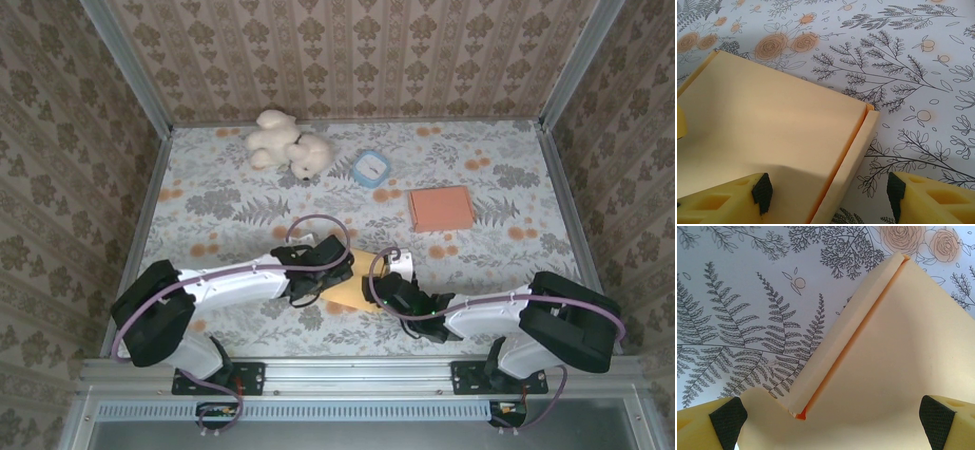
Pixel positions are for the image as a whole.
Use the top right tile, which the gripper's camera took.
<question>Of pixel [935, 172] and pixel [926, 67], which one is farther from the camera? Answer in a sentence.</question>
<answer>Checking pixel [926, 67] against pixel [935, 172], the farther from the camera turns out to be pixel [926, 67].</answer>
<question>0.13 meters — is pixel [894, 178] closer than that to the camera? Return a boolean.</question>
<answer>true</answer>
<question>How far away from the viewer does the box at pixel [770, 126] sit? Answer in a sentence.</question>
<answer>By my estimate, the box at pixel [770, 126] is 0.115 meters from the camera.</answer>
